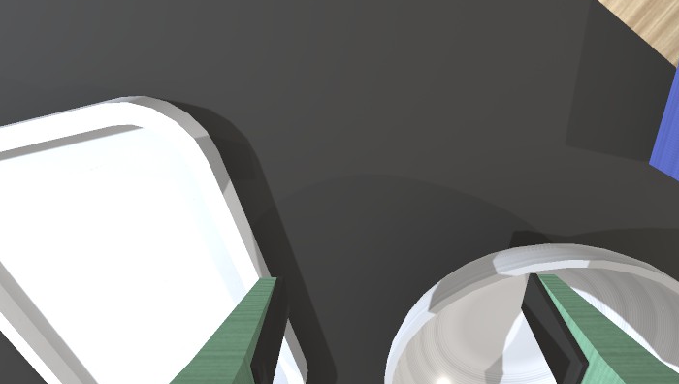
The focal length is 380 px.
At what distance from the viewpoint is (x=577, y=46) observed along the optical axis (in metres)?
0.126

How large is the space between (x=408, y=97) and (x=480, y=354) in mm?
134

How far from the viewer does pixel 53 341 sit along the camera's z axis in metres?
0.208

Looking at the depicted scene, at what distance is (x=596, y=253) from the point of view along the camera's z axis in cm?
12.0

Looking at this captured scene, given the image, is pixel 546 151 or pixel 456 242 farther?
pixel 456 242

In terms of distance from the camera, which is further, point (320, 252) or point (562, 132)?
point (320, 252)

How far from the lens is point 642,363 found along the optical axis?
70mm

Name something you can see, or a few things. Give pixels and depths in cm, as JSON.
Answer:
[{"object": "tray", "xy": [108, 250], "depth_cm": 17.8}, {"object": "bowl", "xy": [500, 355], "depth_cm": 18.5}]

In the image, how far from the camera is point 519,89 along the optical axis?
133mm

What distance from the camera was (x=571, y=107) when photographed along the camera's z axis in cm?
13.4

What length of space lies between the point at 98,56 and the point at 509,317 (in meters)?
0.201

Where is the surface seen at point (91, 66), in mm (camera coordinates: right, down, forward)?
(-89, -45, 145)

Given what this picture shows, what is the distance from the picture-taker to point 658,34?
0.121m

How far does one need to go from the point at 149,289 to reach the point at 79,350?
2.58 inches

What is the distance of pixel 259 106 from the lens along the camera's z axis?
0.477 feet

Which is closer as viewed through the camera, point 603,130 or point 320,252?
point 603,130

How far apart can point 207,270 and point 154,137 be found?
0.208 feet

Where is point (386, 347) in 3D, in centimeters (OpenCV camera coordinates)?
(2.5, 8.1, 19.4)
